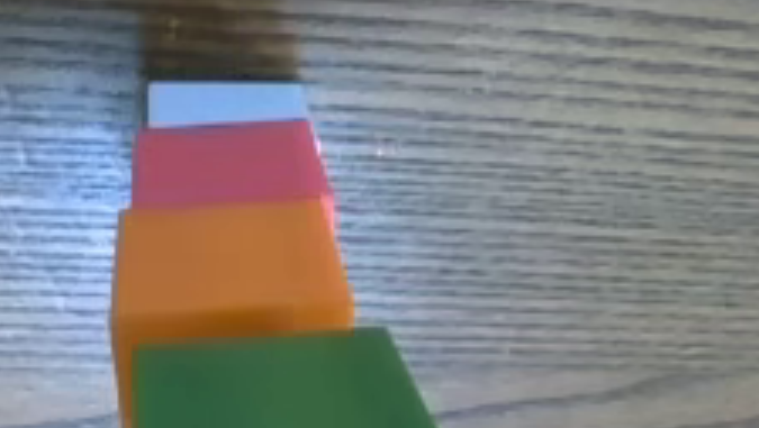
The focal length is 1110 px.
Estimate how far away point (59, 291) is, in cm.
19.9
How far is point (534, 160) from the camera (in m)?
0.20
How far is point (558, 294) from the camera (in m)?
0.21
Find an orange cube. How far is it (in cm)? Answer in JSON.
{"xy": [231, 271], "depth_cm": 12.3}
